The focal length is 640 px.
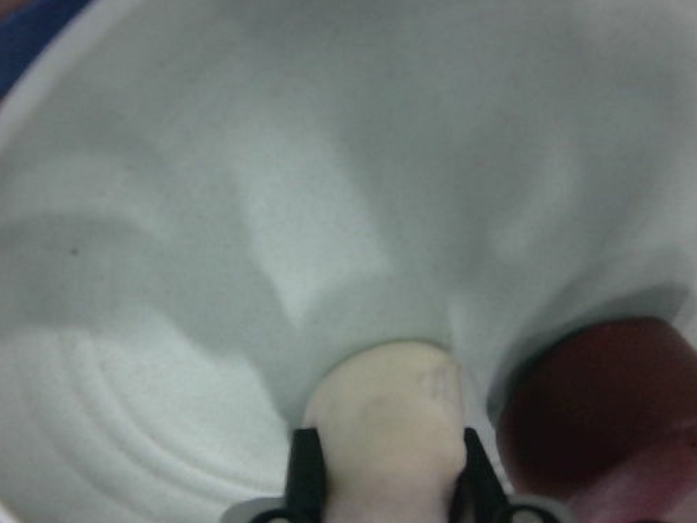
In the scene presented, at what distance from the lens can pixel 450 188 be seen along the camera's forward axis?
12.7 centimetres

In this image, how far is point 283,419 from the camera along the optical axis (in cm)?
16.2

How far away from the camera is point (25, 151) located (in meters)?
0.081

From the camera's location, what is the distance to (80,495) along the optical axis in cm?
14.2

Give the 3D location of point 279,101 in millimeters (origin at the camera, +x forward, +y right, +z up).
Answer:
(105, -11, 27)

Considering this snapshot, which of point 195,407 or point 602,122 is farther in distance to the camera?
point 195,407

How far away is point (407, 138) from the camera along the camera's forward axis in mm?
117

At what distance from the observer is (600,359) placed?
0.509 ft

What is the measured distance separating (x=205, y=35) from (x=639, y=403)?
12.0cm

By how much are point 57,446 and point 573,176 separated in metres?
0.120

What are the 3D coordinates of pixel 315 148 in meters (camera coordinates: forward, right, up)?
(0.113, -0.006, 0.020)

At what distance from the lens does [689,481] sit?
152 millimetres

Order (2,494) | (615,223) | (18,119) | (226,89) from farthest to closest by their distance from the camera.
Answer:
(615,223), (2,494), (226,89), (18,119)

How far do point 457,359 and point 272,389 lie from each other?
0.046 metres

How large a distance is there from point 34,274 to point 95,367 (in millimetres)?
31

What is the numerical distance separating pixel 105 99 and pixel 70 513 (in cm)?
9.8

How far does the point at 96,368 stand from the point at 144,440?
0.027 metres

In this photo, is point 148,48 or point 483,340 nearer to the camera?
point 148,48

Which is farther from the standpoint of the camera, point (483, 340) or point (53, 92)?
point (483, 340)

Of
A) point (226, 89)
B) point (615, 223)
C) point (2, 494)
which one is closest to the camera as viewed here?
point (226, 89)

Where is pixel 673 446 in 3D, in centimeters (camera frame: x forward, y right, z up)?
(14.1, 7.0, -4.0)

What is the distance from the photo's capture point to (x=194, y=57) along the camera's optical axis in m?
0.091

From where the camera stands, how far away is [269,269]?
12.9 centimetres
